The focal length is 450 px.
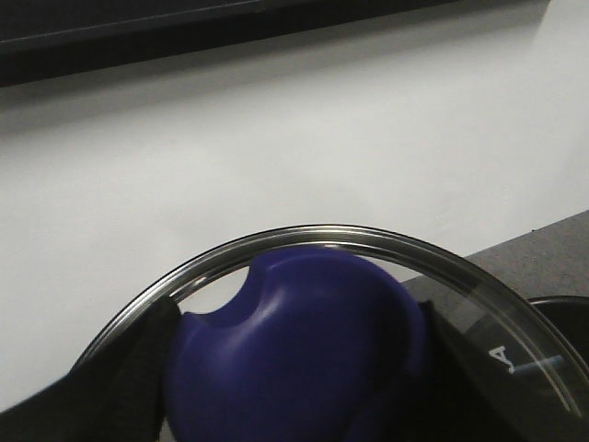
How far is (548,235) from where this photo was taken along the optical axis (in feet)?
1.855

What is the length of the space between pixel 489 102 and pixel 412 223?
14.1cm

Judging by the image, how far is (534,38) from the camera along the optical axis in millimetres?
437

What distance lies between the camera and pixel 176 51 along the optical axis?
0.260 metres

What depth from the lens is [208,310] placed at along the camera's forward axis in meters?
0.330

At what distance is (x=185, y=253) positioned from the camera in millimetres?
388

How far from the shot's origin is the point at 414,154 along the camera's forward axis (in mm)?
440

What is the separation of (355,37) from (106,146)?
208mm

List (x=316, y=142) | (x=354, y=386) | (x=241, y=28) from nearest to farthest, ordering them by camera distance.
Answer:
(x=354, y=386), (x=241, y=28), (x=316, y=142)

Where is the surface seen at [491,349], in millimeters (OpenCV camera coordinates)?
(83, 62, 192)

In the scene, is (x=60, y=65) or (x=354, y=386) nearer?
(x=354, y=386)

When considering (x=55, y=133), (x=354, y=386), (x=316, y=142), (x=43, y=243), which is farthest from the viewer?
(x=316, y=142)

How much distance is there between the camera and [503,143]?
482mm

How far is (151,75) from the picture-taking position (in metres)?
0.313

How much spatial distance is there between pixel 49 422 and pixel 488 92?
0.460 metres

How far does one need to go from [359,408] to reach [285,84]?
0.950 feet

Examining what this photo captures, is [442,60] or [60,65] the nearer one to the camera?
[60,65]

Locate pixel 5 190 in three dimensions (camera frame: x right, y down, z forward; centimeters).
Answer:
(-19.4, -0.8, 30.7)

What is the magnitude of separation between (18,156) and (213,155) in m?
0.130

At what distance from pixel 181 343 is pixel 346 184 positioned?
334 millimetres

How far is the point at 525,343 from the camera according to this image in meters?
0.172

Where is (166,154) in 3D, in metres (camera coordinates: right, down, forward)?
(-0.097, -0.036, 0.341)

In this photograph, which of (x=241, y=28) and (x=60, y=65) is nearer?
(x=60, y=65)
